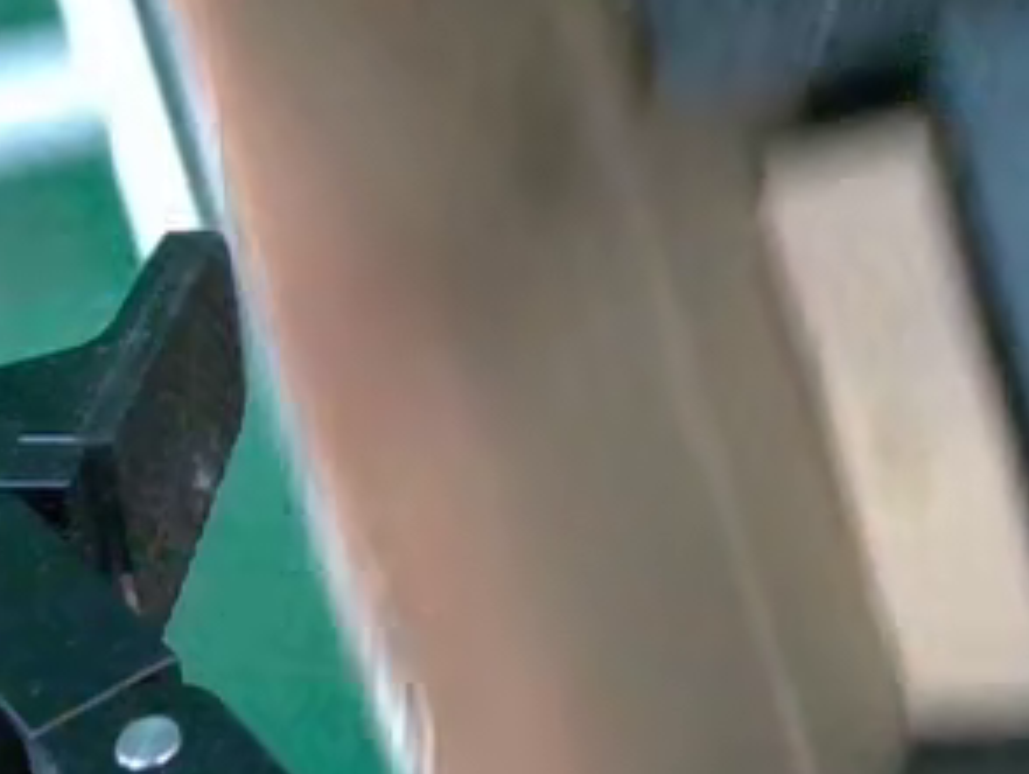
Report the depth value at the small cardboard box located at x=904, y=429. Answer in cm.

approximately 43.3 cm

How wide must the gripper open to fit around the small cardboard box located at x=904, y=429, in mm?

approximately 50 mm

